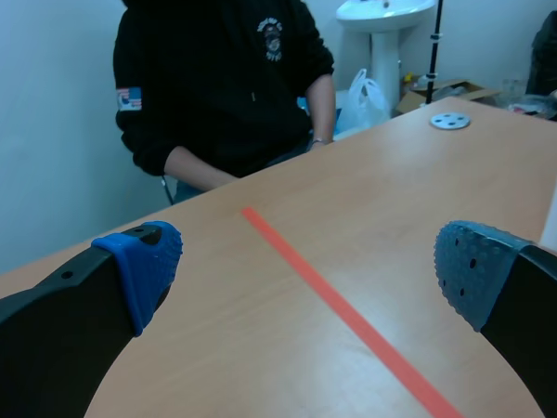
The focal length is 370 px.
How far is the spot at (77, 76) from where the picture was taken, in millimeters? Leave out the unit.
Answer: 839
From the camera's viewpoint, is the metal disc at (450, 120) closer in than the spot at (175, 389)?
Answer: No.
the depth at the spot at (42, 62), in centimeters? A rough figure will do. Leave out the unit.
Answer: 78
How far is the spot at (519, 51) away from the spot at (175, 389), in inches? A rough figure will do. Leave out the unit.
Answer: 105
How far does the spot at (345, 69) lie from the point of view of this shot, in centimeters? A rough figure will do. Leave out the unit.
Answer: 238
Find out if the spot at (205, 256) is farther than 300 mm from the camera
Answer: Yes.
